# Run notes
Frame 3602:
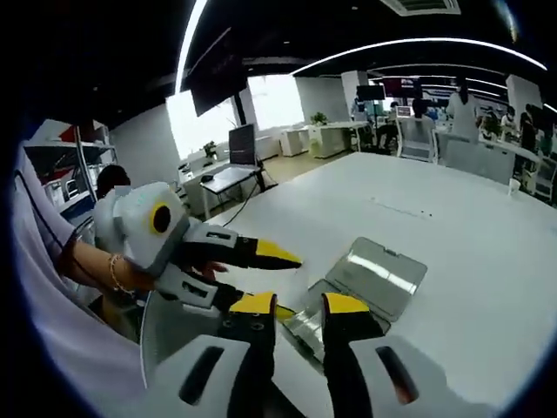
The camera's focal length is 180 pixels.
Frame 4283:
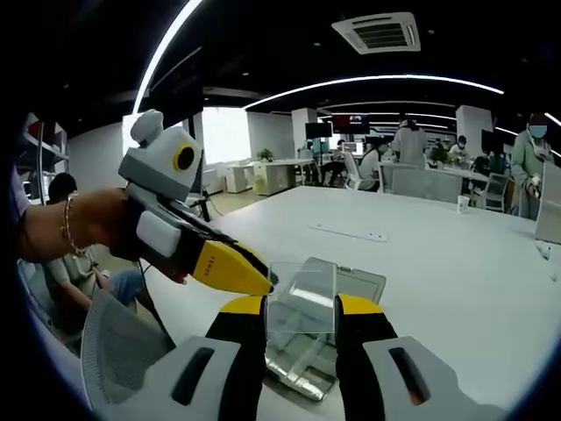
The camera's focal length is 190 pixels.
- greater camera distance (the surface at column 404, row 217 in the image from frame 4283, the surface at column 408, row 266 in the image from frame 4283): the surface at column 404, row 217 in the image from frame 4283
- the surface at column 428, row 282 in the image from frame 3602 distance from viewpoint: 0.29 m
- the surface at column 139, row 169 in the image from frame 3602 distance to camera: 3.31 m
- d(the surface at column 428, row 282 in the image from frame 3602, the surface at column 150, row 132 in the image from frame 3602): 5.26 m
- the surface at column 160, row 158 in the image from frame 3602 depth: 3.57 m
